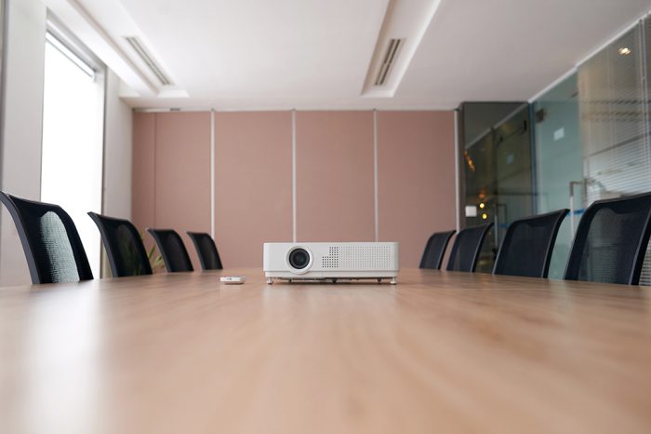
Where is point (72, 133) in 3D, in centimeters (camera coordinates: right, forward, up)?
(-295, 571, 97)

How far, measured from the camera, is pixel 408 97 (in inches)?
260

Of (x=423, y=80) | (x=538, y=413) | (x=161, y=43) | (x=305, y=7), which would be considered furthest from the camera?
(x=423, y=80)

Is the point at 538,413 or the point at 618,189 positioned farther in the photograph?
the point at 618,189

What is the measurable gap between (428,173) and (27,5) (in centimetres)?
506

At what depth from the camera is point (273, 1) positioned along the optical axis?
13.2 ft

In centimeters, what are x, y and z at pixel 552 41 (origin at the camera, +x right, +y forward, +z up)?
(225, 486, 174)

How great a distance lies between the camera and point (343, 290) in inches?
44.3

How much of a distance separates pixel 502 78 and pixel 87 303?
5931 millimetres

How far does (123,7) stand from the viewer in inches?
171

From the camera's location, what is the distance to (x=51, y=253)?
6.53 feet

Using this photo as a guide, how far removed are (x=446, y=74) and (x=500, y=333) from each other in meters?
5.75

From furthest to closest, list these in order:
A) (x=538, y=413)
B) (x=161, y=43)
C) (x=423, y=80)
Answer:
(x=423, y=80), (x=161, y=43), (x=538, y=413)

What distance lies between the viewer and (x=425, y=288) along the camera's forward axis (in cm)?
122

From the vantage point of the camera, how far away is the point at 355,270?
4.38 feet

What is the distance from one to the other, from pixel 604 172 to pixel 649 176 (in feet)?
2.24

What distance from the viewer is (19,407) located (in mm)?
211

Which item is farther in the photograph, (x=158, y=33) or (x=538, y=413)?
(x=158, y=33)

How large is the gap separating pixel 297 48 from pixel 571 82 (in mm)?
3200

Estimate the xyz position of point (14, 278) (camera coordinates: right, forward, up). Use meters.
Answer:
(-2.68, 4.22, -0.53)

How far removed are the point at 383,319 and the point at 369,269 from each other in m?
0.78

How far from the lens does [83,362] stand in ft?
1.03
